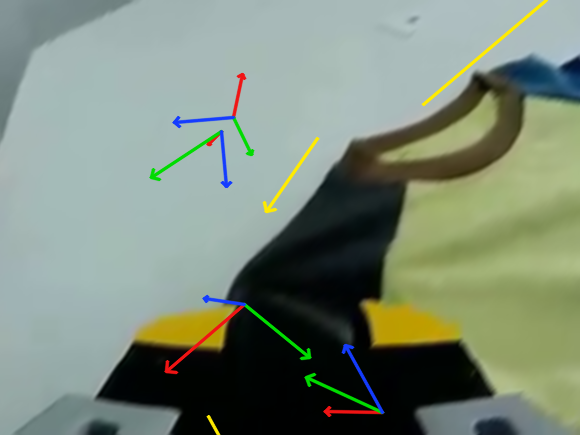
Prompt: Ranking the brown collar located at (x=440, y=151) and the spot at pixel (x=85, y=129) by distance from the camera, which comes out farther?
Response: The spot at pixel (x=85, y=129)

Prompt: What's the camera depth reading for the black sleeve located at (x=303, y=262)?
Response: 20.8 centimetres

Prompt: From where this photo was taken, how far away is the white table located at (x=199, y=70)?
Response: 40.7 centimetres

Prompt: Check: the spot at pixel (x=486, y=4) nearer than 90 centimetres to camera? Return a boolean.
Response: True

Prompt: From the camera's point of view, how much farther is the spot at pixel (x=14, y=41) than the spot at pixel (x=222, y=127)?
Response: 149.8 centimetres

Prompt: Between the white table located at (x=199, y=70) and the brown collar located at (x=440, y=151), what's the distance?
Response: 27.7 centimetres

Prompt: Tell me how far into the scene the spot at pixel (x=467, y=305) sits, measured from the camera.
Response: 17.2 centimetres

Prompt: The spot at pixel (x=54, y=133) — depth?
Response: 38.8 centimetres

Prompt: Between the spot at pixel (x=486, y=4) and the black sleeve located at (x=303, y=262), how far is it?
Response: 38.4 centimetres

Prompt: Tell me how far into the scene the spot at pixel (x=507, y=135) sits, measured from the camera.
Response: 23.3 centimetres

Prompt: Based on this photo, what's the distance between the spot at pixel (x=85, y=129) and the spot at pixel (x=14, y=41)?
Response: 219.3 centimetres

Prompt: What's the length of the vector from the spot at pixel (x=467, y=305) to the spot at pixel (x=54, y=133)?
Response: 41.8 centimetres

